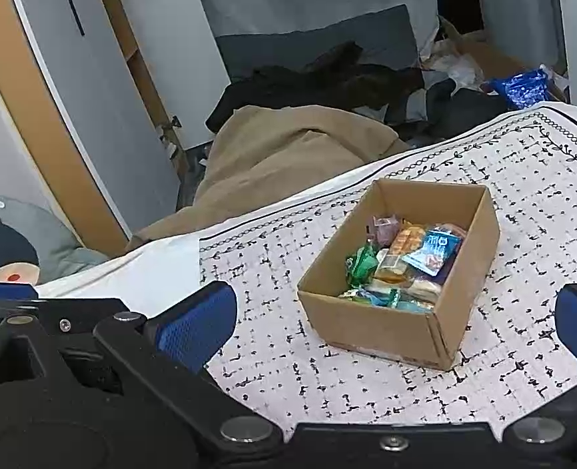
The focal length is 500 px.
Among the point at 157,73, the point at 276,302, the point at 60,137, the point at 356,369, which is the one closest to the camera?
the point at 356,369

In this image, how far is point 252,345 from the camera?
0.603m

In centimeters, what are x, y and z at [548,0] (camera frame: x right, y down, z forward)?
(82.1, -74.9, 131.0)

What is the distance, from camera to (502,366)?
454mm

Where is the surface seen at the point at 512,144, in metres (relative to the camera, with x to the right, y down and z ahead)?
(0.353, -0.140, 0.722)

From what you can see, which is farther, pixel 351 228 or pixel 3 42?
pixel 3 42

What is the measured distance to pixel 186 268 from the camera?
78.2 cm

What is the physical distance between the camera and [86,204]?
1.245m

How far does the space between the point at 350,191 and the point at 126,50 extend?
1.471 meters

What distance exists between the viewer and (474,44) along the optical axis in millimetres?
1858

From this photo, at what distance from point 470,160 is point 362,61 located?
1465 millimetres

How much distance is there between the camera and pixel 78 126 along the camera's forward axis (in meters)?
1.184

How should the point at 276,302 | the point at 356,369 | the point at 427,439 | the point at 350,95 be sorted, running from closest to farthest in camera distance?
the point at 427,439 → the point at 356,369 → the point at 276,302 → the point at 350,95

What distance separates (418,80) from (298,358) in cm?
144.3

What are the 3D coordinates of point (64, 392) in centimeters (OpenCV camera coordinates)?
(-3.4, 2.4, 6.7)

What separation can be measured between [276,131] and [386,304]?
0.748 m

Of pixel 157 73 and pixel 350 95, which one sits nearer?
pixel 350 95

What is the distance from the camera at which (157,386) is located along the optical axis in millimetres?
73

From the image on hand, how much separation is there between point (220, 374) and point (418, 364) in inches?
9.27

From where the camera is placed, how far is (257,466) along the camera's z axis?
56mm

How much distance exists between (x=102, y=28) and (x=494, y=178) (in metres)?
1.403

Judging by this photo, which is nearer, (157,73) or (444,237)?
(444,237)

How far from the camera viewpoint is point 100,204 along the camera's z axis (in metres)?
1.255
